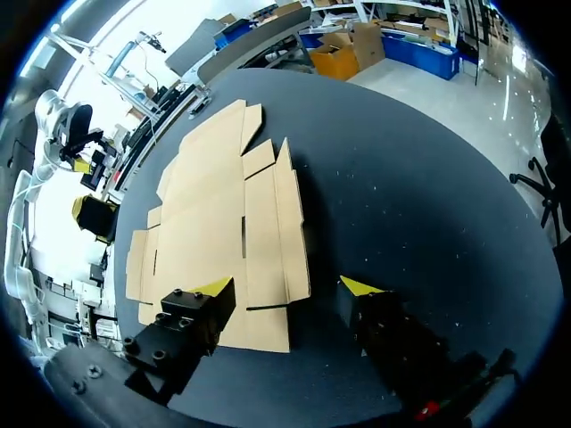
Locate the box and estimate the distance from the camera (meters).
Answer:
[215,214], 0.210 meters

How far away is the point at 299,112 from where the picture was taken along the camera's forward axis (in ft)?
0.722

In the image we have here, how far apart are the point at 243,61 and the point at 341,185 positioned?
1.855 m

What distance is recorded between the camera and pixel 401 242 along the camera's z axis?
11.7cm

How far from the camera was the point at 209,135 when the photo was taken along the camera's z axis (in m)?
0.309

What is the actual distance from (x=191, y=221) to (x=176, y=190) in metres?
0.102

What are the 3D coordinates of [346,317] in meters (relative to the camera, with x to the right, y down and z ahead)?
(0.033, 0.057, 0.089)

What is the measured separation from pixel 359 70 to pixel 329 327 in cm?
197.0

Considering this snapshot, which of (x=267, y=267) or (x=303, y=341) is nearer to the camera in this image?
(x=303, y=341)

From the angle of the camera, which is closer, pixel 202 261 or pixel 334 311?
pixel 334 311

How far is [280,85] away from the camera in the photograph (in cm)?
28.0

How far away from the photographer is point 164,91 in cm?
126.2

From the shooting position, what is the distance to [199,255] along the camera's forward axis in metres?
0.197

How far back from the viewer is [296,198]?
5.80 inches

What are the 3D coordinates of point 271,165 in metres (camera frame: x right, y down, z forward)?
(-0.017, -0.053, 0.197)

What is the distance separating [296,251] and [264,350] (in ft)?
0.301

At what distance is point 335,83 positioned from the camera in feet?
0.719

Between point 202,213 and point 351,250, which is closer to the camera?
point 351,250
